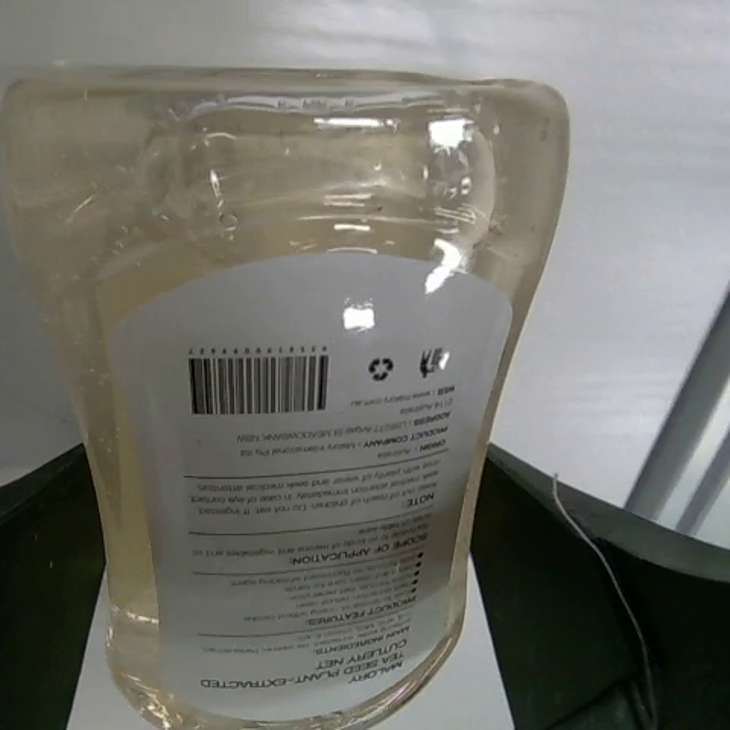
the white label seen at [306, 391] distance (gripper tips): 5.8 cm.
